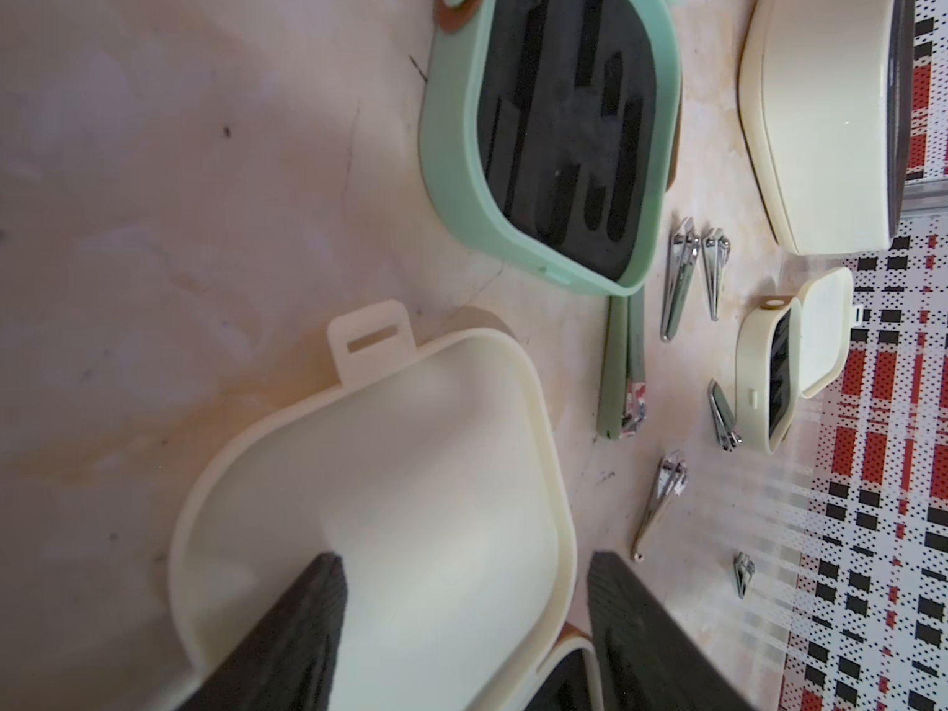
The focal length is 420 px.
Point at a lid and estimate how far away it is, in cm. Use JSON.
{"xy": [827, 295], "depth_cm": 39.5}
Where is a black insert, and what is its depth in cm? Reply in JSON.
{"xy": [567, 103], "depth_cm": 13.5}
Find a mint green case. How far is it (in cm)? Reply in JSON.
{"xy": [451, 165], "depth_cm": 10.3}
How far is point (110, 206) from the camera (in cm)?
7.1
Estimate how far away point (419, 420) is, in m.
0.119
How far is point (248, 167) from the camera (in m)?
0.084
